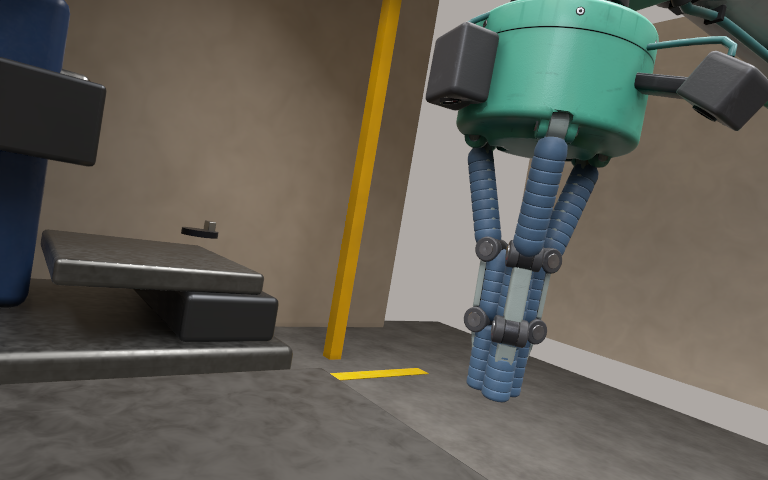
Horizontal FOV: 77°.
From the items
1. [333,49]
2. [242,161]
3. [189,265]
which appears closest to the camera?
[189,265]

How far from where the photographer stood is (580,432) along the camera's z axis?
3.57 meters

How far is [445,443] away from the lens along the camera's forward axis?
2.98 metres

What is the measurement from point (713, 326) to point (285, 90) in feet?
18.09

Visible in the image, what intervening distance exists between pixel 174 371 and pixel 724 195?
6.16 m

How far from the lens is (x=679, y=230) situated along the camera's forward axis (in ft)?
19.91

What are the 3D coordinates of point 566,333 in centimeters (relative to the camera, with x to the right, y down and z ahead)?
(267.0, 136.8, 709.7)

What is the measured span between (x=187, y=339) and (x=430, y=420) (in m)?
1.69

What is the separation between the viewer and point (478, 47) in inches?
9.44

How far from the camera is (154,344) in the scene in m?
2.50

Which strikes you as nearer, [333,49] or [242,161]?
[242,161]

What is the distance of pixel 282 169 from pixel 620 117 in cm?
495.1

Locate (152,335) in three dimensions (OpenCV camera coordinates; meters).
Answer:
(-1.265, 0.522, 2.651)

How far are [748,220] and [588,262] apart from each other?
77.19 inches

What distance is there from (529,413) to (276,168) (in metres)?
3.27

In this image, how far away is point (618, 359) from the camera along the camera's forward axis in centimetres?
647.1

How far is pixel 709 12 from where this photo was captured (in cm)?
32.6

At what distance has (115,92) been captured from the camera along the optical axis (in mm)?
4024

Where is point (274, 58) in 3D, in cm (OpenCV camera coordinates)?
(-108.4, -179.7, 480.2)

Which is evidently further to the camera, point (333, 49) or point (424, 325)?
point (424, 325)

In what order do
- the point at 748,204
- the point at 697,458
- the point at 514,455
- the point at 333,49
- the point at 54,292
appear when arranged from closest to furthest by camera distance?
the point at 514,455
the point at 54,292
the point at 697,458
the point at 333,49
the point at 748,204

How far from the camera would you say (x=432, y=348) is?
5.40 m

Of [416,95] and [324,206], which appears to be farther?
[416,95]
